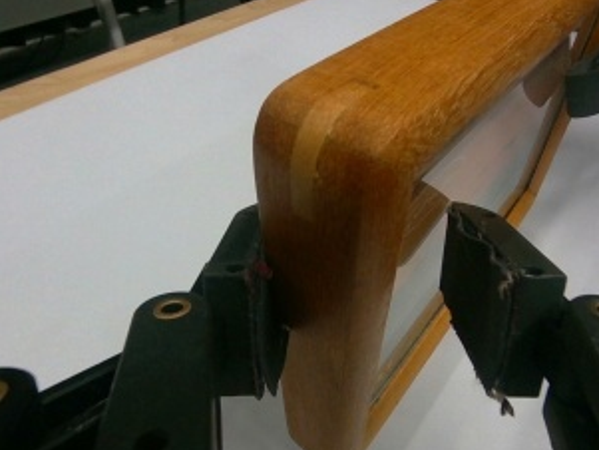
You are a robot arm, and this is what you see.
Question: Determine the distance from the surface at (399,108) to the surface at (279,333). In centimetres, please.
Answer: 5.0

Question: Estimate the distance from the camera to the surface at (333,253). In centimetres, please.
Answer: 7.1

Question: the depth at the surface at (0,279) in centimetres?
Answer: 20.4

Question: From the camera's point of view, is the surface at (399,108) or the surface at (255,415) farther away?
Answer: surface at (255,415)

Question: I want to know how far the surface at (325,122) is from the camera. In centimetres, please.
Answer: 6.3

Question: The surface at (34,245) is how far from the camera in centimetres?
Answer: 22.0

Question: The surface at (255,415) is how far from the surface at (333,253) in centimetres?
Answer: 11.1

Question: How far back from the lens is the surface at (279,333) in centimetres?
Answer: 8.7

